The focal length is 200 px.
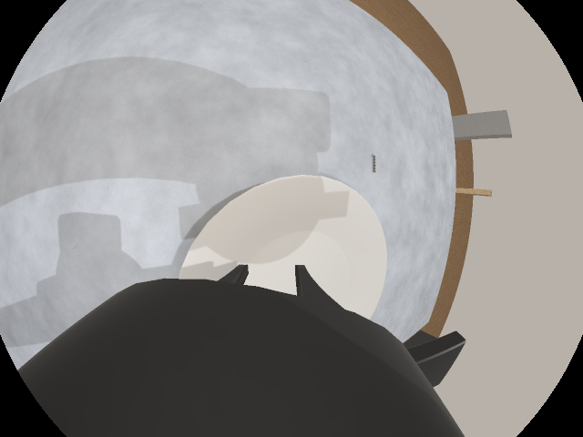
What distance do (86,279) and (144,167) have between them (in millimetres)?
117

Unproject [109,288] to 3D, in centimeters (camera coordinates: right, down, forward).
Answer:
(-15.9, 6.1, 11.0)

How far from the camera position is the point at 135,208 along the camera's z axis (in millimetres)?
119

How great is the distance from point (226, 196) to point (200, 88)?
99mm

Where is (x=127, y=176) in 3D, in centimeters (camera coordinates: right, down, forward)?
(-12.9, -3.3, 11.3)

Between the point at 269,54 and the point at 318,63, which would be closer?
the point at 269,54

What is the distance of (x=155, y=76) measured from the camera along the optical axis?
0.351 feet

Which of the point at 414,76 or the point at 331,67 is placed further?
the point at 414,76

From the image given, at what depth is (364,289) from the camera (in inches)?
8.99

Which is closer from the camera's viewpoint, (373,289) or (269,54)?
(269,54)

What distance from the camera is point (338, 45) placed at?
184mm

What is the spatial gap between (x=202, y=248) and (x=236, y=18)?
0.776ft

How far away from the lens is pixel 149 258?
128 millimetres

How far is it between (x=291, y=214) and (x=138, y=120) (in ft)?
0.516

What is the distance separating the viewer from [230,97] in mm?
142

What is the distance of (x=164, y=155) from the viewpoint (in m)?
0.125

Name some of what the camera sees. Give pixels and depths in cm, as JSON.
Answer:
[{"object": "plate", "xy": [297, 235], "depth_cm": 18.3}]

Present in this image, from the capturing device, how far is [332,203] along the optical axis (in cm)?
18.4
